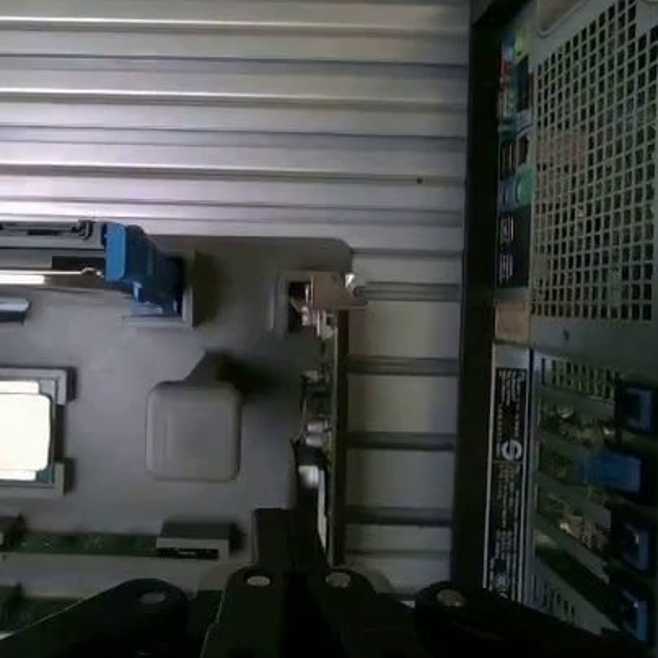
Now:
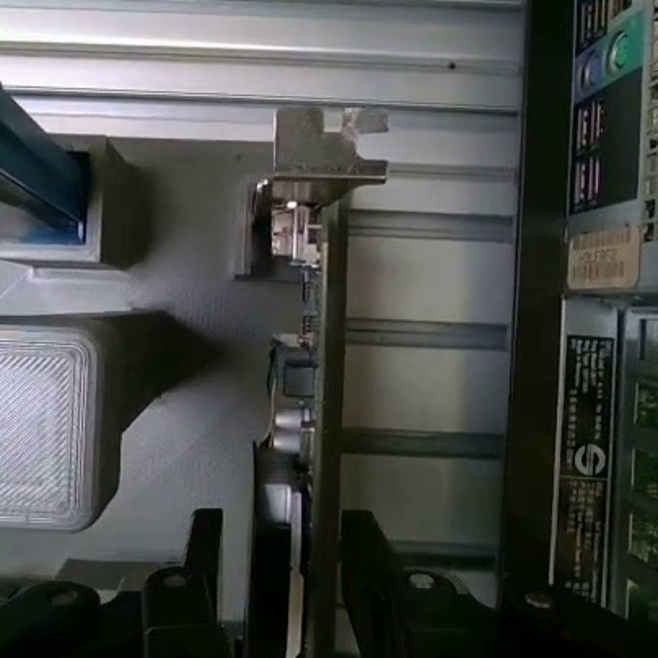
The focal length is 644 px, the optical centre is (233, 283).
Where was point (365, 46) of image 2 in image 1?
[359, 168]
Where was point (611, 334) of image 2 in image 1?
[525, 366]
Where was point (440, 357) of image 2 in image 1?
[413, 381]
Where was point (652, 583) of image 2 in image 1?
[550, 530]
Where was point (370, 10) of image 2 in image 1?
[362, 143]
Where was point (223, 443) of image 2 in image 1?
[267, 442]
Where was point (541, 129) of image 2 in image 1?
[477, 230]
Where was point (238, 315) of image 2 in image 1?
[275, 355]
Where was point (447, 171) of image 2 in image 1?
[416, 254]
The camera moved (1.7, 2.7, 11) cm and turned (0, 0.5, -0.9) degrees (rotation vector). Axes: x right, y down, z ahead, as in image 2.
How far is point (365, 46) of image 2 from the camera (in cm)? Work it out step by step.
Match in image 1: (359, 168)
Lens distortion: small
Without the rotation = (359, 168) rotated by (0, -0.5, 0.9) degrees = (355, 170)
Shift in y = 170 - 46 = 124 px
Pixels from centre = 170 - 283 = -113 px
Depth = (focal length * move down - pixels from centre * move ahead) / shift = (644 * 2.7 - (-113) * 11) / 124 = (1738.8 - (-1243)) / 124 = 2981.8 / 124 = 24.0 cm
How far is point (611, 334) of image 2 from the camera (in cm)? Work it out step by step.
Match in image 1: (525, 366)
Lens distortion: small
Without the rotation = (525, 366) rotated by (0, -0.5, 0.9) degrees = (517, 370)
Shift in x = 517 - 611 = -94 px
Pixels from centre = 517 - 233 = 284 px
Depth = (focal length * move right - pixels from centre * move ahead) / shift = (644 * 1.7 - 284 * 11) / (-94) = (1094.8 - 3124) / (-94) = -2029.2 / (-94) = 21.6 cm
